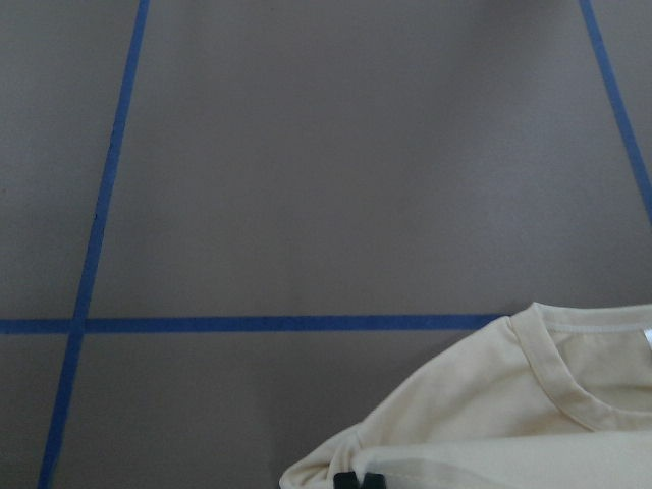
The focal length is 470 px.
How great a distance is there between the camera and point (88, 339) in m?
0.33

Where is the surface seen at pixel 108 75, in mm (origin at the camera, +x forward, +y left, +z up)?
(423, 195, 153)

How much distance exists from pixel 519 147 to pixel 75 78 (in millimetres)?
389

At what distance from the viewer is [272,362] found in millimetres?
326

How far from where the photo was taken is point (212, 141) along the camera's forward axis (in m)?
0.40

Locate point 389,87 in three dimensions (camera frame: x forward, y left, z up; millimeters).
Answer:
(413, -55, 140)

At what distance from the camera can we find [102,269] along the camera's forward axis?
1.158 ft

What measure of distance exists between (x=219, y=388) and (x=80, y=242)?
0.16 metres

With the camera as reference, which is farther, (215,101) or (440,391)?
(215,101)

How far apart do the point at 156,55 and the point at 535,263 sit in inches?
14.55

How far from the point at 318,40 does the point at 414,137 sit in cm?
13.3

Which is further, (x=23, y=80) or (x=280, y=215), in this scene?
(x=23, y=80)

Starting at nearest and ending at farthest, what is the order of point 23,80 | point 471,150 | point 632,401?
point 632,401 → point 471,150 → point 23,80

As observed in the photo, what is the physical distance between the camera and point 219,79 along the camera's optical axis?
419mm

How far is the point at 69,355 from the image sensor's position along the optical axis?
0.33 metres

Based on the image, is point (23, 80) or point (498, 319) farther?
point (23, 80)

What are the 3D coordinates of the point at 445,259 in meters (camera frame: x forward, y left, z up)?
(0.354, -0.089, -0.009)

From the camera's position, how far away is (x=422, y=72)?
0.42 meters

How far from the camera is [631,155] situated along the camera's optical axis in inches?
15.10

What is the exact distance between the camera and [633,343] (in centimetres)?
31.3

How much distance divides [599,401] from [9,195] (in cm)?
45.6

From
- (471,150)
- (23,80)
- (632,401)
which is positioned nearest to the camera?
(632,401)

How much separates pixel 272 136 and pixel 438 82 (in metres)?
0.15
